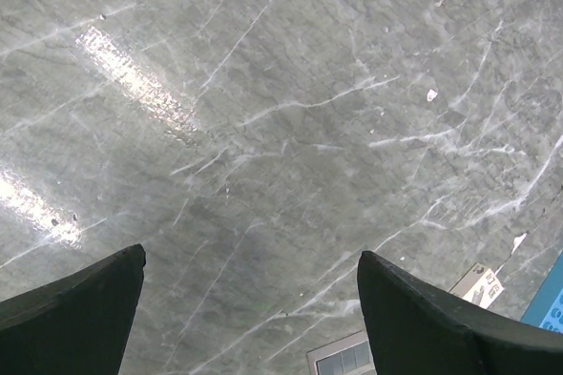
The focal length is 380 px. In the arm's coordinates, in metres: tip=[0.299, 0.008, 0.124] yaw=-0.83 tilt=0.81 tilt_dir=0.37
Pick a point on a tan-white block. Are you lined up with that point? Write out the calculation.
Tan-white block: at (482, 284)
Going straight down, the gripper lands at: (198, 215)
Offset right in the image ≈ 0.249 m
Offset up in the image ≈ -0.070 m
Image right, in the arm's axes = (cos(yaw), sin(yaw)) = (cos(-0.83), sin(-0.83)) = (0.675, -0.738)
Image up, in the arm's axes = (-sin(yaw), cos(yaw)) = (0.738, 0.675)
Move = offset right · image right + offset up · image up = 0.249 · (0.675, -0.738) + (-0.070) · (0.738, 0.675) = (0.116, -0.231) m
New position = tip + move = (0.299, 0.008) + (0.116, -0.231) = (0.415, -0.223) m
Distance to move = √(0.116² + (-0.231)²) = 0.258 m
Lined up (within 0.02 m)? 0.258 ≥ 0.02, so no
